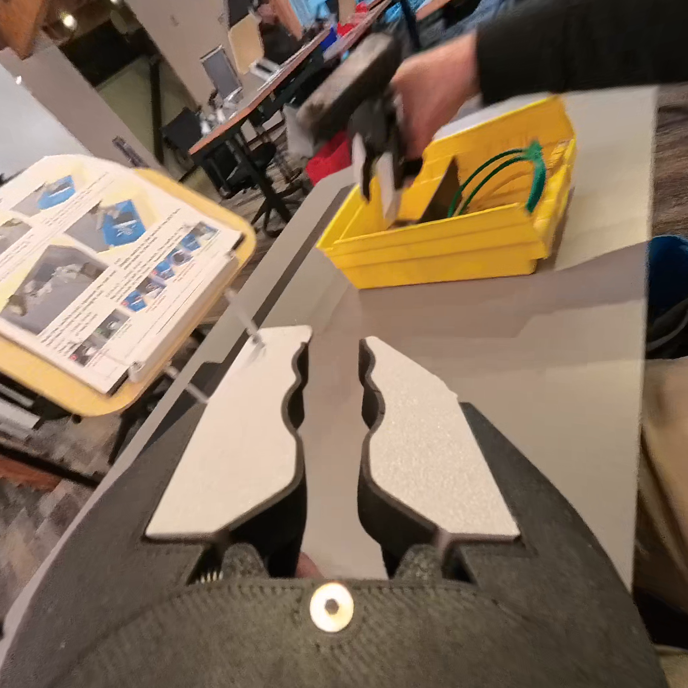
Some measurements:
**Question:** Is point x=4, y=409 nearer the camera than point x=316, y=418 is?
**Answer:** no

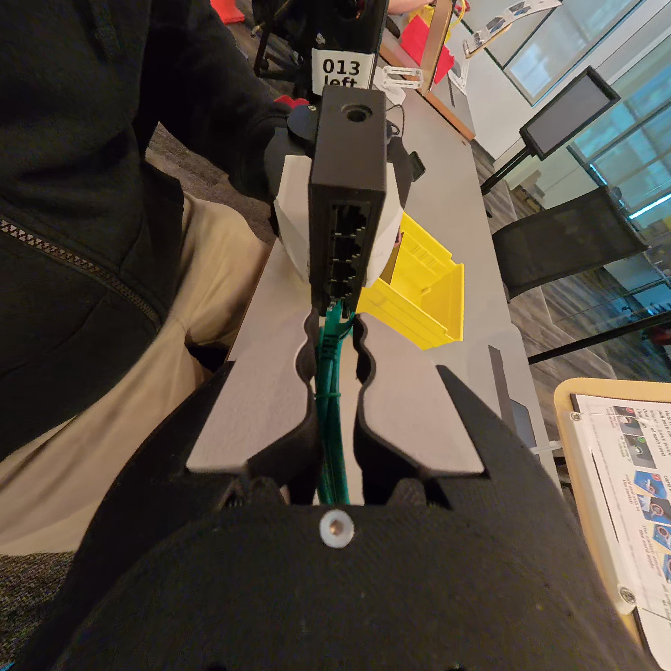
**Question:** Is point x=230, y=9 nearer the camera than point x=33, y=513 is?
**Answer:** no

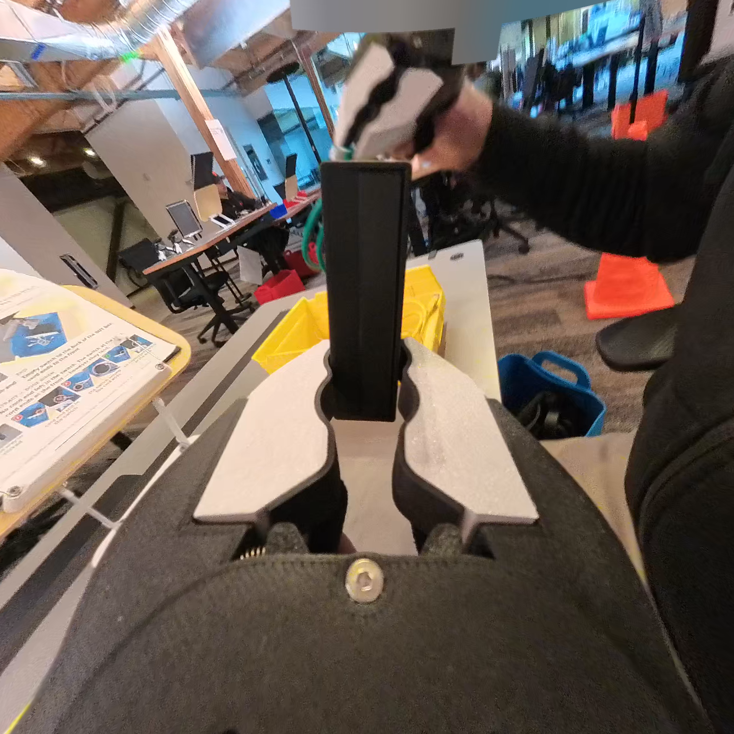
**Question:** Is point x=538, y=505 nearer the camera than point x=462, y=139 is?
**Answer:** yes

